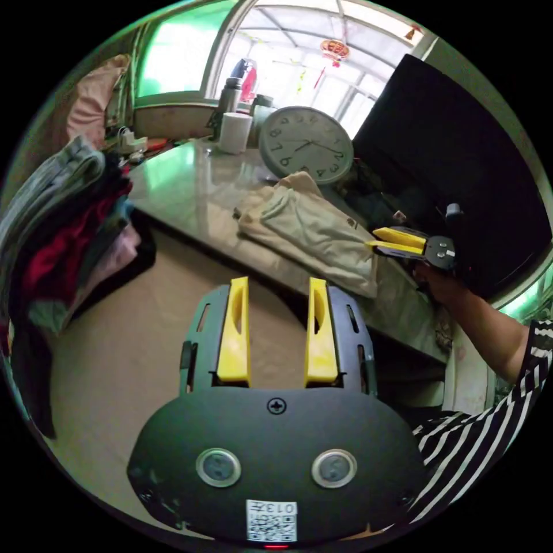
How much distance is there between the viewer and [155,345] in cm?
13.4

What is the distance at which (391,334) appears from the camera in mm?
176

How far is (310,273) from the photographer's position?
0.565 ft

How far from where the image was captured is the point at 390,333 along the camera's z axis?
175 millimetres

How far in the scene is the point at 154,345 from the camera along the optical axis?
13.3 cm
